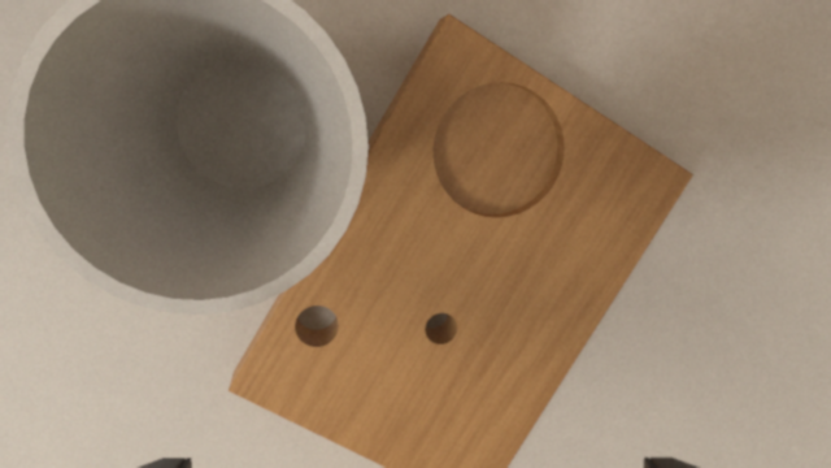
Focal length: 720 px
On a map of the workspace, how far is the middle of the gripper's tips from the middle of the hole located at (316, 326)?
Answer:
roughly 1.9cm
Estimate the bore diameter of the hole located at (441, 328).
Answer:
roughly 1.1cm
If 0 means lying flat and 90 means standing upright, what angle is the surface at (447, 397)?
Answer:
roughly 0 deg
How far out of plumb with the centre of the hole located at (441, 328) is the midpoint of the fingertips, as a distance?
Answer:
roughly 2.5cm
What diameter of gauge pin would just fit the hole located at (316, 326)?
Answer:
roughly 1.4cm
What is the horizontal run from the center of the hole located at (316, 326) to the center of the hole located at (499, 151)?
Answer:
roughly 8.2cm
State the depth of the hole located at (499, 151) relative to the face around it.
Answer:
roughly 0.7cm
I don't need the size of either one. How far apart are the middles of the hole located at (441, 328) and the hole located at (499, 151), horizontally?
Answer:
roughly 6.2cm
